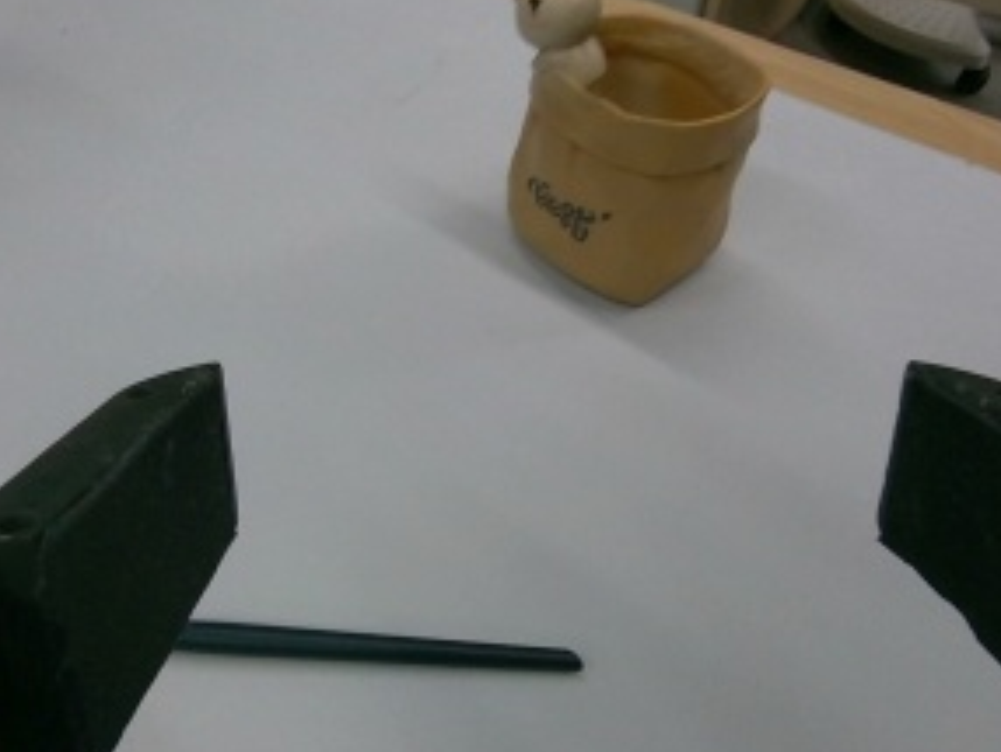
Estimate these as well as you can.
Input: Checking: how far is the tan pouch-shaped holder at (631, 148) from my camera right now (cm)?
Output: From the viewpoint of this photo, the tan pouch-shaped holder at (631, 148) is 23.4 cm away.
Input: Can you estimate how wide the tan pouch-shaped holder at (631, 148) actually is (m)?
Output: The width of the tan pouch-shaped holder at (631, 148) is 0.073 m.
